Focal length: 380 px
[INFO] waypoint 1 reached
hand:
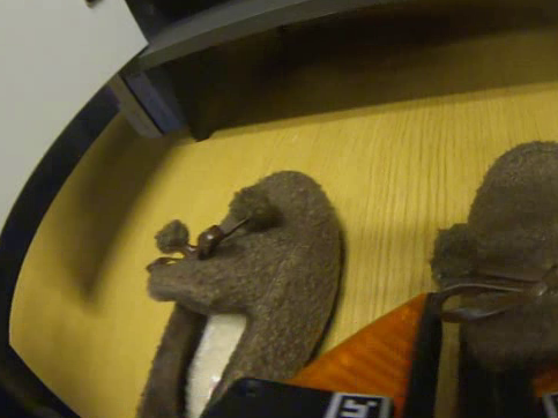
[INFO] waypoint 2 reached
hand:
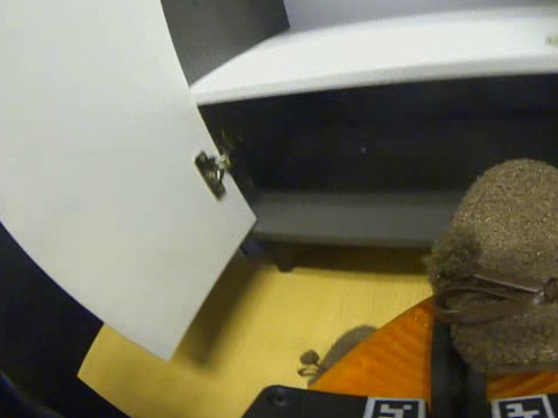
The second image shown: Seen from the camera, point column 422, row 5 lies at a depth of 43.4cm.
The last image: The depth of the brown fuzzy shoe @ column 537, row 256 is 10.9cm.
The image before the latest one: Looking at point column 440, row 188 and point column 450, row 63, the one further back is point column 450, row 63.
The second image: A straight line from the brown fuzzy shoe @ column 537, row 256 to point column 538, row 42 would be 23.9cm long.
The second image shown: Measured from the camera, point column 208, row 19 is 40.1cm away.
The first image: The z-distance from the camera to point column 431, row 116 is 26.5cm.
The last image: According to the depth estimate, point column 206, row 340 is 54.0cm from the camera.
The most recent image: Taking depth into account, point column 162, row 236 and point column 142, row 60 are 18.8cm apart.
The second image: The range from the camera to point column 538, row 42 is 21.7cm.
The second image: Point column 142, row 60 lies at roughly 32.5cm from the camera.
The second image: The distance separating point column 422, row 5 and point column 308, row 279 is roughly 49.7cm.
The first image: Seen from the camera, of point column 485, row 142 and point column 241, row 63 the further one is point column 241, row 63.
